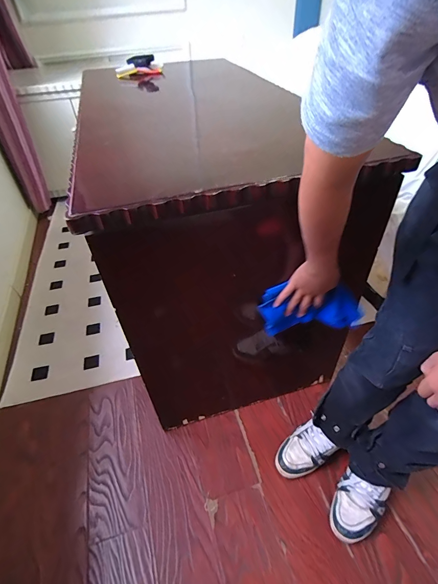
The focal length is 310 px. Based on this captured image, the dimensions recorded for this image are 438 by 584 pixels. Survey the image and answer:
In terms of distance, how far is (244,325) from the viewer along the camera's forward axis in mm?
1116

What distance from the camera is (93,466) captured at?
900mm

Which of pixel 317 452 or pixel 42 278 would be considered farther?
pixel 42 278

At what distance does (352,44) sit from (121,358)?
3.656 ft

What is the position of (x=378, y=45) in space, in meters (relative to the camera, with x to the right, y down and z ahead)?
(0.093, -0.144, 0.182)

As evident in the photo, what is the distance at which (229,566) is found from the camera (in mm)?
731

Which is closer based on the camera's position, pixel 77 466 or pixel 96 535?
pixel 96 535

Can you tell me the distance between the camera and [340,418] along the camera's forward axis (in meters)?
0.759

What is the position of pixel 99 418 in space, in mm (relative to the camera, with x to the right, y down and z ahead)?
(-374, 396, 993)

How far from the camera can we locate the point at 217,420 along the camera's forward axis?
38.21 inches

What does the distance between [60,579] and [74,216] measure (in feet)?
2.784

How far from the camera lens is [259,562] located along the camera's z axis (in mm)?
734

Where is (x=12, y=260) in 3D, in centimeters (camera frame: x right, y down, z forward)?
(-111.3, -17.1, 170.8)

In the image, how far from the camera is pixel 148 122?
2.809ft

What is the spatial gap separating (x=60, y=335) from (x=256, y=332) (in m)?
0.759

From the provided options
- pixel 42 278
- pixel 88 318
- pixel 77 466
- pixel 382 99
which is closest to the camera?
pixel 382 99

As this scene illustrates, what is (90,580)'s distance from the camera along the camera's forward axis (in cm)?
72.8

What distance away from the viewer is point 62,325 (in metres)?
1.274

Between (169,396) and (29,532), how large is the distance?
18.18 inches

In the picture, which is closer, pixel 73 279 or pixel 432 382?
pixel 432 382

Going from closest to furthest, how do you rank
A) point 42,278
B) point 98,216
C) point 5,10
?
1. point 98,216
2. point 42,278
3. point 5,10

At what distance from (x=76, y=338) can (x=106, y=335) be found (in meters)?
0.115

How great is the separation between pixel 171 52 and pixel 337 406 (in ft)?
8.088
